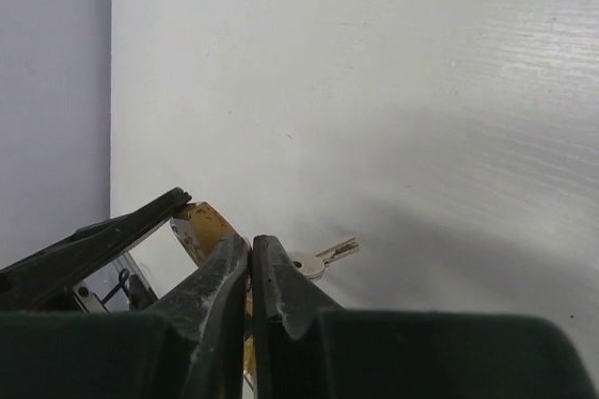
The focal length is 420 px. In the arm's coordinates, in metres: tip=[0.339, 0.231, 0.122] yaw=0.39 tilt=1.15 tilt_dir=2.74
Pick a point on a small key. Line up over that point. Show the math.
Small key: pixel (311, 265)
Going straight down, the gripper lands at: (443, 205)
Error right in the picture ≈ 0.003 m
Error up in the picture ≈ -0.013 m
Picture right, in the arm's axes = (cos(yaw), sin(yaw)) = (cos(0.39), sin(0.39)) = (0.925, 0.380)
Picture up, in the arm's axes = (-sin(yaw), cos(yaw)) = (-0.380, 0.925)
Move = error right × picture right + error up × picture up = 0.003 × (0.925, 0.380) + (-0.013) × (-0.380, 0.925) = (0.008, -0.011) m
Target = tip + move = (0.339, 0.231) + (0.008, -0.011) = (0.347, 0.220) m
Length of the move = √(0.008² + (-0.011)²) = 0.014 m
Lined up before moving (within 0.02 m)? 0.014 < 0.02, so yes
